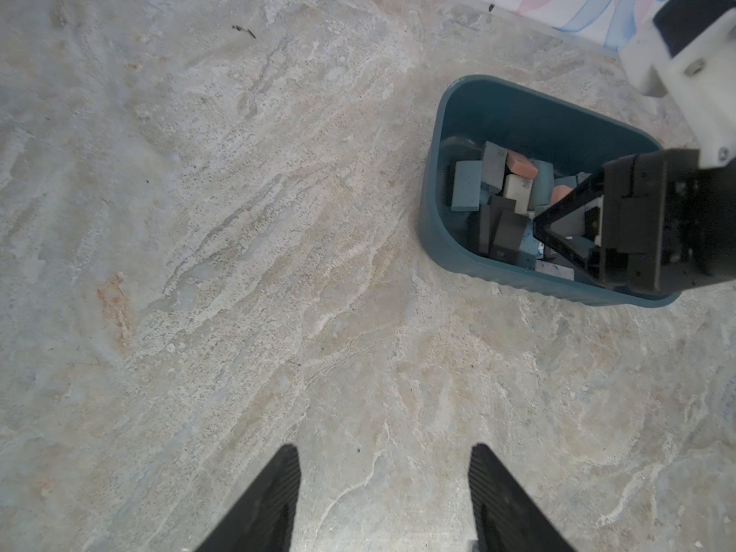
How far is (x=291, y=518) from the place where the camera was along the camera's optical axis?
88 mm

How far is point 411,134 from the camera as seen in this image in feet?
1.04

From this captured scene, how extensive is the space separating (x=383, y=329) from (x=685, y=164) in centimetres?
21.1

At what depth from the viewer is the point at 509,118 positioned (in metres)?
0.29

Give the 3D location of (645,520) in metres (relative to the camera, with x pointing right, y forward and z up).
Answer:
(0.256, 0.265, -0.210)

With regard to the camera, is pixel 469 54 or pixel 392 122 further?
pixel 469 54

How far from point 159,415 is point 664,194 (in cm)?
33.3

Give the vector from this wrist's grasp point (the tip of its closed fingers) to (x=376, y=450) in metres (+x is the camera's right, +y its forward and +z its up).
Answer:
(0.001, 0.152, -0.079)

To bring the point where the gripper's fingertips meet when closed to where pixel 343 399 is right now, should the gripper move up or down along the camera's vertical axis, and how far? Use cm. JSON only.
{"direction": "down", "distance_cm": 4.2}

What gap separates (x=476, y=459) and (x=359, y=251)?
21.0 cm

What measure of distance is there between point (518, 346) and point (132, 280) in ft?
1.08

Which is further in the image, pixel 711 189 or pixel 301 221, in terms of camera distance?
pixel 301 221

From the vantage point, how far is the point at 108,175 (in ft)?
0.87

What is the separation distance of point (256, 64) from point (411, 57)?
161mm

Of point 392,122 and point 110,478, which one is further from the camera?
point 392,122

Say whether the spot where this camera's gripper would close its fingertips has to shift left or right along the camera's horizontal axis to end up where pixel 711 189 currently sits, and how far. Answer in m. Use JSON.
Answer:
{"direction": "right", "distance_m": 0.161}

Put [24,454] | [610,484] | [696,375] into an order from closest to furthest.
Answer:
1. [24,454]
2. [610,484]
3. [696,375]

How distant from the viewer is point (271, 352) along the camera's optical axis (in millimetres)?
251

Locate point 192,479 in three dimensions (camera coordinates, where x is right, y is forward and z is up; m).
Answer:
(-0.123, 0.225, -0.135)

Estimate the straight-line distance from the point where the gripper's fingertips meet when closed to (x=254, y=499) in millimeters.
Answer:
39

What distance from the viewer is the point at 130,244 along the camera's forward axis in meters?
0.26

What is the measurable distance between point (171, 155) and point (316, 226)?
0.13 m

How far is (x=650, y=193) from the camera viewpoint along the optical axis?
0.14m

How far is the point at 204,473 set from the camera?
22.7 centimetres

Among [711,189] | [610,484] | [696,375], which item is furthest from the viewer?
[696,375]

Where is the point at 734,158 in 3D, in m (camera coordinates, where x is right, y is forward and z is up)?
(0.179, 0.140, 0.053)

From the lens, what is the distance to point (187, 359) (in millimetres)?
242
